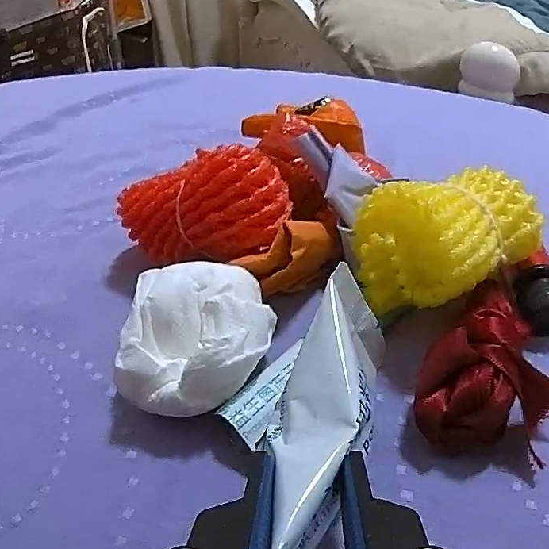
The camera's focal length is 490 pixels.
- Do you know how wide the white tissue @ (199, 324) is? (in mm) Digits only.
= 45
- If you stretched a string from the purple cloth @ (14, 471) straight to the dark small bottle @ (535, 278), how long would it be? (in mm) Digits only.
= 211
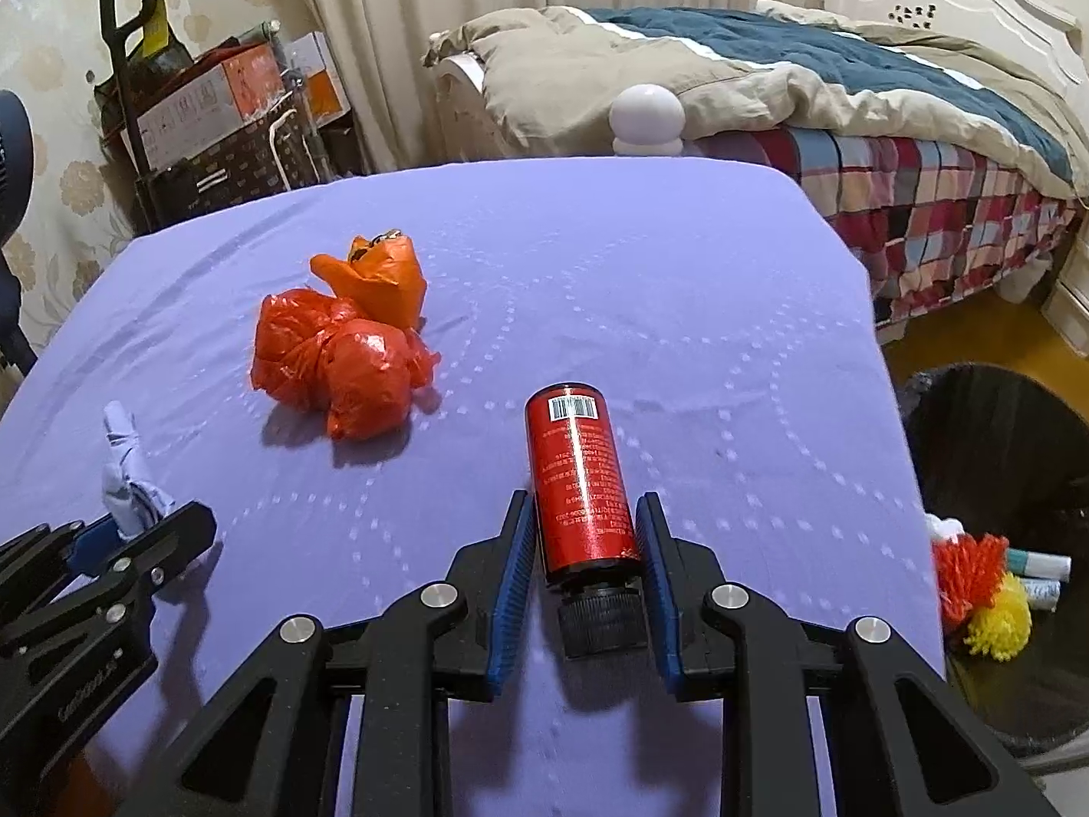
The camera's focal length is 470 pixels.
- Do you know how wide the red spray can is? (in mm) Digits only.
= 21
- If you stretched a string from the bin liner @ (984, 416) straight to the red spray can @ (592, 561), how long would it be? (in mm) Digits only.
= 340
